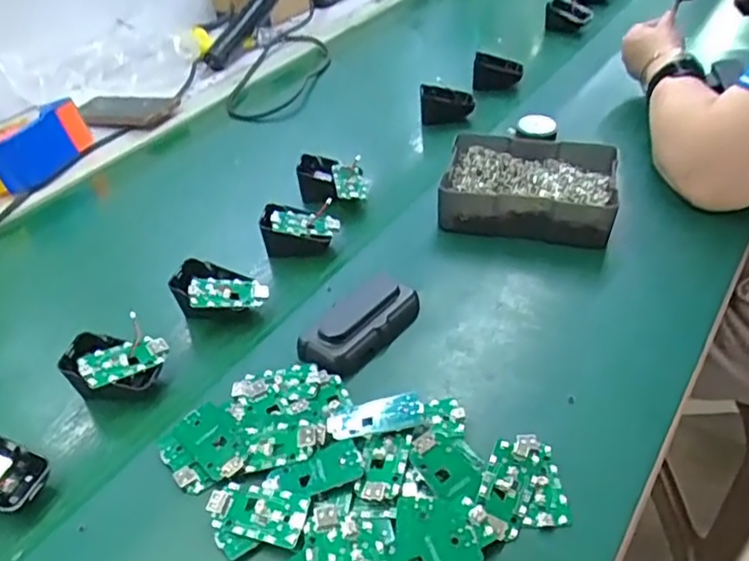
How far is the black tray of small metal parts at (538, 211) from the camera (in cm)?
60.1
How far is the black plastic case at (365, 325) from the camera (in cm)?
49.4
